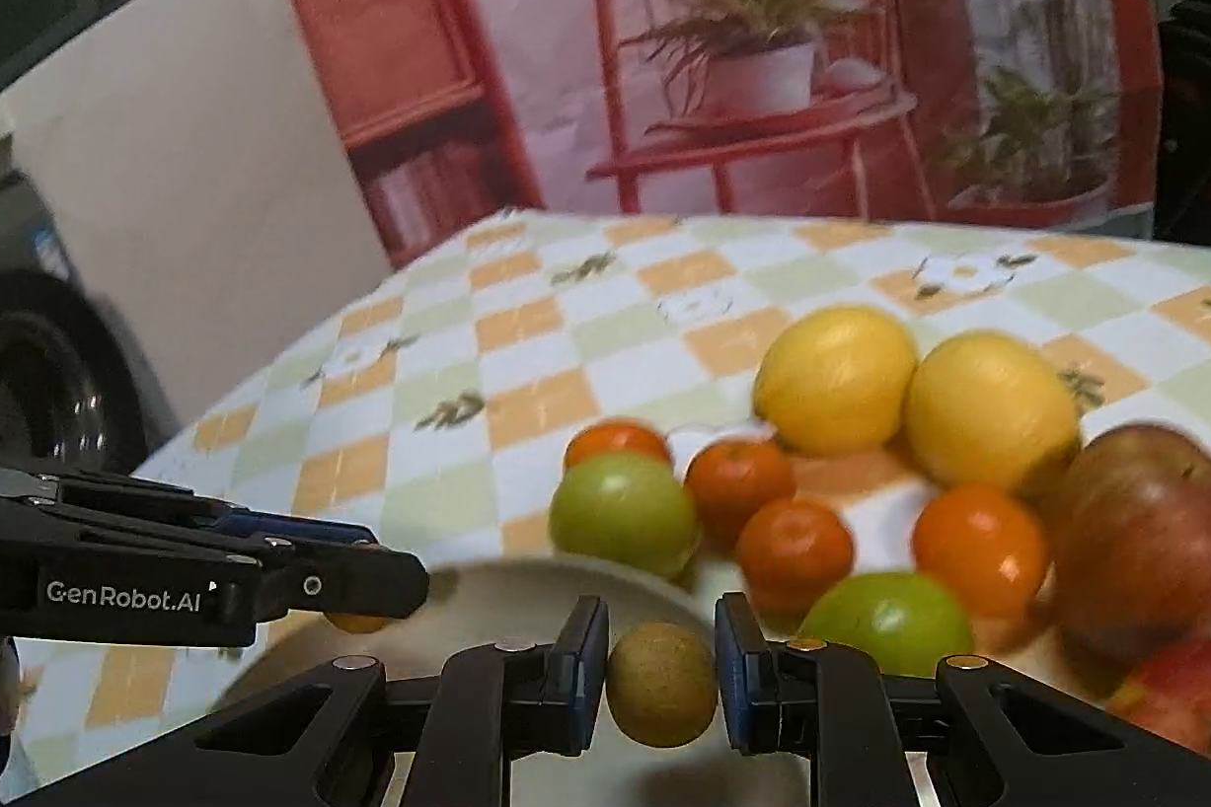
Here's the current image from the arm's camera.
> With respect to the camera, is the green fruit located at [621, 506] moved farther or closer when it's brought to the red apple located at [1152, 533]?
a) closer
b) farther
a) closer
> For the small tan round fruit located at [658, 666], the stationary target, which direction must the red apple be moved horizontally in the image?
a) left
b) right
a) left
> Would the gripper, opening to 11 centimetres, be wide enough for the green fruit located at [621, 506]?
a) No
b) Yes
b) Yes
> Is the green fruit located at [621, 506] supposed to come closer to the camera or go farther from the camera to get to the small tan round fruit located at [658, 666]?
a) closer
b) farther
a) closer
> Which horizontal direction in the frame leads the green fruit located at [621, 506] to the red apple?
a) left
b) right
b) right
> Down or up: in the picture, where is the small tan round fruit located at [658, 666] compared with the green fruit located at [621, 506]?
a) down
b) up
a) down
